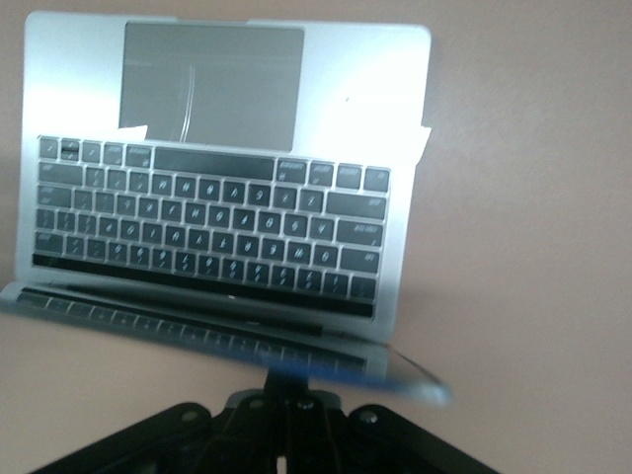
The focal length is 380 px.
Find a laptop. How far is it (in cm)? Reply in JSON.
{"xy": [218, 170], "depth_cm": 27.3}
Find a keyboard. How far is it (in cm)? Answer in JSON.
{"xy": [275, 229], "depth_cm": 26.9}
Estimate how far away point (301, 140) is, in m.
0.262
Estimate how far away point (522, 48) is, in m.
0.245
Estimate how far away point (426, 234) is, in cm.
26.0
